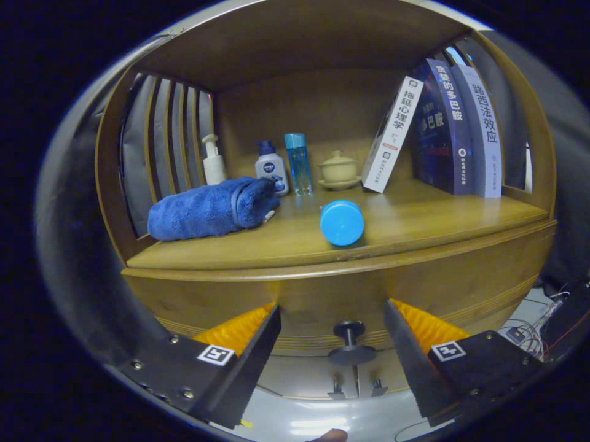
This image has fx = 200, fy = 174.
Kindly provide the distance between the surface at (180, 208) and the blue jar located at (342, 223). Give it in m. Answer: About 0.191 meters
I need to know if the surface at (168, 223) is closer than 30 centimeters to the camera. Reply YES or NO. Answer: YES
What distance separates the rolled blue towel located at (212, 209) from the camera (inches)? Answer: About 8.1 inches
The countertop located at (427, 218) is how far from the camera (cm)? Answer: About 15.6 centimeters
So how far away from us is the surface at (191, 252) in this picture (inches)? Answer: About 7.3 inches
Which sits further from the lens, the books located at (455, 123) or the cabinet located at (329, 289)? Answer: The books
